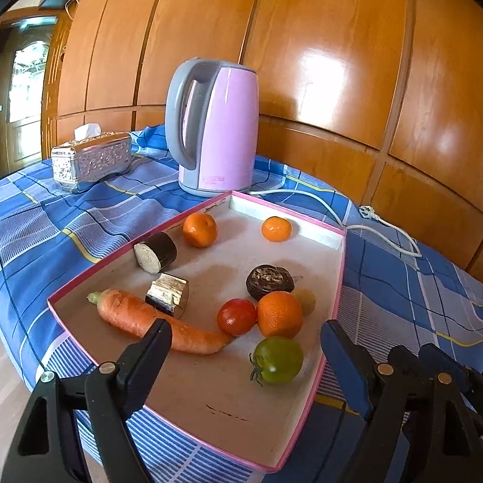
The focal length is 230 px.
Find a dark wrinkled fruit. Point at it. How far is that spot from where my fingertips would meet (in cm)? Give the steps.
Where the fingertips would meet: at (244, 318), depth ≈ 13.1 cm
Dark wrinkled fruit: at (270, 281), depth ≈ 20.0 cm
Forward = object depth − fingertip depth = 20.0 − 13.1 = 6.9 cm
Right of the fingertips ≈ 2.2 cm
Down from the fingertips ≈ -1.5 cm
Distance = √(forward² + right² + down²) = √(6.9² + 2.2² + (-1.5)²) = 7.4 cm
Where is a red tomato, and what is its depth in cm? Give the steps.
Location: (236, 316)
Edge pixels: (222, 331), (251, 302)
Apparent span = √((251 − 222)² + (331 − 302)²) = 41 px
True span ≈ 3.1 cm
Distance from the camera = focal length × true span / apparent span = 230 × 3.1 / 41 = 17.4 cm
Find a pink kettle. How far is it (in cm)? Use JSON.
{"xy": [218, 126], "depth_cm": 31.9}
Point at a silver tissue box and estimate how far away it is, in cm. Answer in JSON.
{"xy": [91, 162], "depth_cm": 35.2}
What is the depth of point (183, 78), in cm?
23.4
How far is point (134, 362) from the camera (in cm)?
7.2
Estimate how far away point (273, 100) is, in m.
0.453
